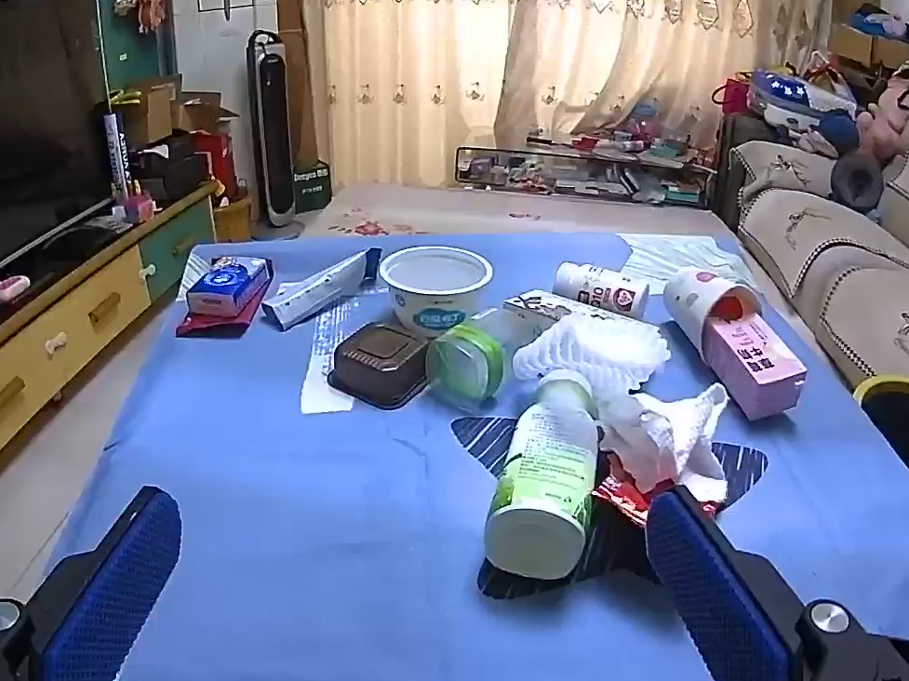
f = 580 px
To move the pink carton at (751, 354) toward the middle of the image, do I slide it left or right? Format: JSON Answer: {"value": "left"}
Should a person facing the camera turn right to look at the blue packet at (225, 289)? Format: JSON Answer: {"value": "yes"}
Which side of the frame should the arm head for if it wants to avoid the crumpled white tissue at (667, 433): left or right? Format: JSON Answer: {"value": "left"}
